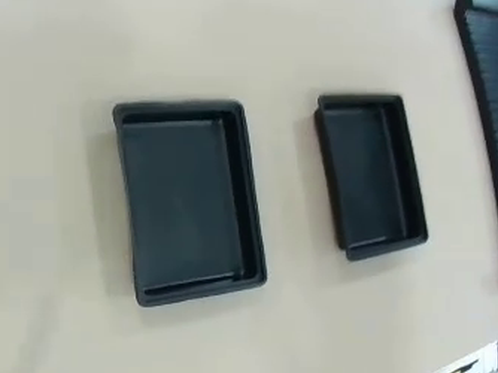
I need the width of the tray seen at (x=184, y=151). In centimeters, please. About 12.7 centimeters.
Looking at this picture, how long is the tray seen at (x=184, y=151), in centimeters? About 18.9 centimeters.
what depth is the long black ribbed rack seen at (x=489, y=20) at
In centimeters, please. About 70.9 centimeters.
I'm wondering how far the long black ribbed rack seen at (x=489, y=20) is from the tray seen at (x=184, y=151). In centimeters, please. About 59.7 centimeters.
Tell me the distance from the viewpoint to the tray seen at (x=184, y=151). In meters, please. About 0.541 meters.
